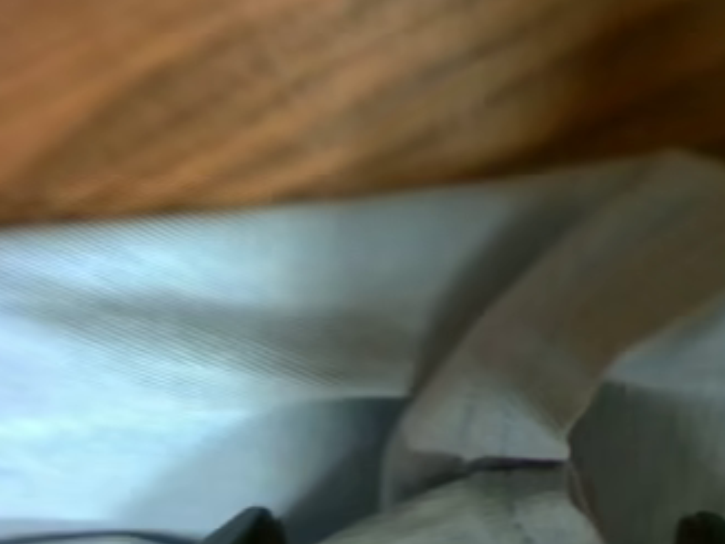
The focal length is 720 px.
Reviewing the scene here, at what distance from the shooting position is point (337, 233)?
0.125 metres

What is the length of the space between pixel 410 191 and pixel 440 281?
0.016 metres

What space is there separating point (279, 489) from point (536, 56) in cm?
9.5

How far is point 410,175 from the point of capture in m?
0.118

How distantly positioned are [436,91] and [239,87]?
1.28 inches

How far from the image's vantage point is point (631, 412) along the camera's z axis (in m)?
0.116

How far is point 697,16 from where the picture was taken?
0.098 metres

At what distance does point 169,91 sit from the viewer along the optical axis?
125mm

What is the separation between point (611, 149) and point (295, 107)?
51 millimetres

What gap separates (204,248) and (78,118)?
3.0 centimetres

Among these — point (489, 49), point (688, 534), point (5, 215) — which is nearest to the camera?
point (688, 534)

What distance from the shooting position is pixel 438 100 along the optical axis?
0.113 m

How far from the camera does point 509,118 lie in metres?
0.110

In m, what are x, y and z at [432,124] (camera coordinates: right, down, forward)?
(0.011, -0.023, 0.114)

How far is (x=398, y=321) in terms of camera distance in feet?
0.416

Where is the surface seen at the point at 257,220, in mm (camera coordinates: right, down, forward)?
(-17, -9, 128)

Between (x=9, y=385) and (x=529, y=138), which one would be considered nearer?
(x=529, y=138)

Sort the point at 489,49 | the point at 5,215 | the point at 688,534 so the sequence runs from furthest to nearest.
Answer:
the point at 5,215
the point at 489,49
the point at 688,534

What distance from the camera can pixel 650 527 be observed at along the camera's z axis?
12.1 centimetres

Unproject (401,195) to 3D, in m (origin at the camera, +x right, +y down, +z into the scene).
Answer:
(0.007, -0.013, 0.119)

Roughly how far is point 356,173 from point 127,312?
0.049 m

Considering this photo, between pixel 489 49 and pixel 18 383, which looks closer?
pixel 489 49

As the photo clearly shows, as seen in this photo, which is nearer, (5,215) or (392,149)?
(392,149)
